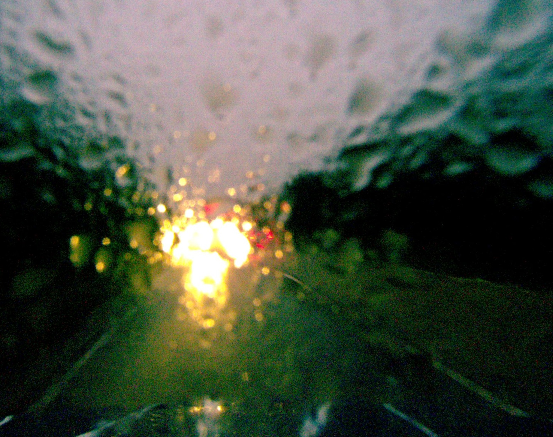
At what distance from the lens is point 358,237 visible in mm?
25985

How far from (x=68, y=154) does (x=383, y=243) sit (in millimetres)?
22538

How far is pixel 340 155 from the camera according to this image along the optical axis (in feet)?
120

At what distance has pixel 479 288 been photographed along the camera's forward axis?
8.87m

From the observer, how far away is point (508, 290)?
28.3ft

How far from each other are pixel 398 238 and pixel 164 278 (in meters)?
15.5

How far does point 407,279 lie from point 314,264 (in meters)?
4.77

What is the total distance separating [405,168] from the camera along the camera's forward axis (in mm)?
23489

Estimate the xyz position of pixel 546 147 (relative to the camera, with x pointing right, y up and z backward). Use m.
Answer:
(10.65, 2.82, -16.23)

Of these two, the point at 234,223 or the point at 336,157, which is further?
the point at 234,223

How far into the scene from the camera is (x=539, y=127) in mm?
20426

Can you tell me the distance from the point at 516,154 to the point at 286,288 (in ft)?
50.6

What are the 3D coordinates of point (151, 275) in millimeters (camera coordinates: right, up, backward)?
(-4736, -2156, -12204)

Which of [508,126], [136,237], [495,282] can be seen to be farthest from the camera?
[136,237]

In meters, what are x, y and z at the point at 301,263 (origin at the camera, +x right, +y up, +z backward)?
(0.95, -1.89, -14.58)

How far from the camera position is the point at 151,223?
41.2 meters

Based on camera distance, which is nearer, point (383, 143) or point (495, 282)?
point (495, 282)

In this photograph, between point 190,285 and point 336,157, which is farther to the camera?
point 336,157

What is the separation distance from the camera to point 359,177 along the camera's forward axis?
31286mm

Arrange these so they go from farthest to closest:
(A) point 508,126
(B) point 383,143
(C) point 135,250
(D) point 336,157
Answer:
(D) point 336,157, (C) point 135,250, (B) point 383,143, (A) point 508,126

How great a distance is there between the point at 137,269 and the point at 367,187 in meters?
18.4

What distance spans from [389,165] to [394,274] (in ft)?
46.4

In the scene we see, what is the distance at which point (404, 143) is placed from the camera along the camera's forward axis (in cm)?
2278
